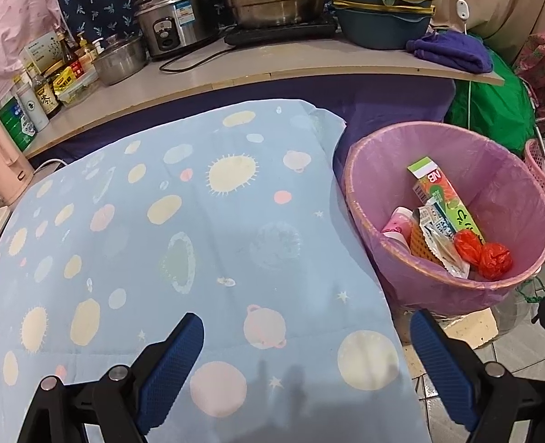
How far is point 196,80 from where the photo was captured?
0.53 meters

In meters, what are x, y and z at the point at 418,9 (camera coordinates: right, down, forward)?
(0.285, -0.450, 0.403)

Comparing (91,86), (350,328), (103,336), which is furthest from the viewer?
(91,86)

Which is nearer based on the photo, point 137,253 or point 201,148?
point 137,253

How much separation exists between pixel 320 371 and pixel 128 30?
1349 mm

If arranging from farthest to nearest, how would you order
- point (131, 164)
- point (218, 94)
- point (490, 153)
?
point (218, 94)
point (131, 164)
point (490, 153)

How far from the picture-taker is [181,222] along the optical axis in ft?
1.01

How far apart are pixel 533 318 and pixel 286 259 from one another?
1.14m

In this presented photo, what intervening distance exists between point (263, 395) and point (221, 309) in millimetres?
83

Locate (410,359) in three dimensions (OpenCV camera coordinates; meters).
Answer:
(0.215, 0.219, 0.368)

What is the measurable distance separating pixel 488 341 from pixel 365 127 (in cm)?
55.4

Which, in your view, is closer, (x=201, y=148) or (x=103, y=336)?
(x=103, y=336)

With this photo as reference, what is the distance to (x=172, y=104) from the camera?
1.747ft

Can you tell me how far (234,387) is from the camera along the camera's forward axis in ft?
0.63

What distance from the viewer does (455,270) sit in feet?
0.76

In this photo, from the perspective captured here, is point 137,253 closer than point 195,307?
No

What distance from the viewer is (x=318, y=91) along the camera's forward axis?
22.60 inches

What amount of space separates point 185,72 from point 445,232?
0.63 m

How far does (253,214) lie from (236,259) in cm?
5.6

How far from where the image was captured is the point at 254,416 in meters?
0.17

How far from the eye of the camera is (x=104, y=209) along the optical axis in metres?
0.35

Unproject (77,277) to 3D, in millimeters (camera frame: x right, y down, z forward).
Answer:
(-248, 66, 287)

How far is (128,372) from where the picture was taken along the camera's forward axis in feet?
0.23
